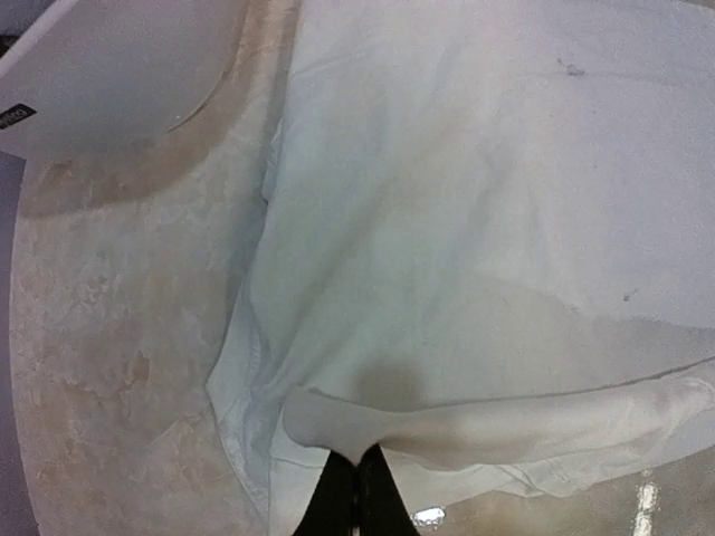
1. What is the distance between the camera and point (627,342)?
Roughly 18 centimeters from the viewpoint.
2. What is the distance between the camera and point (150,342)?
Roughly 22 centimeters from the viewpoint.
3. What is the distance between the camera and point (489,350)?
Roughly 19 centimeters from the viewpoint.
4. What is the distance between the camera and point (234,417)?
Roughly 21 centimeters from the viewpoint.
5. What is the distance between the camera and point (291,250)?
Roughly 20 centimeters from the viewpoint.
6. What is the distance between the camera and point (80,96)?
Roughly 17 centimeters from the viewpoint.
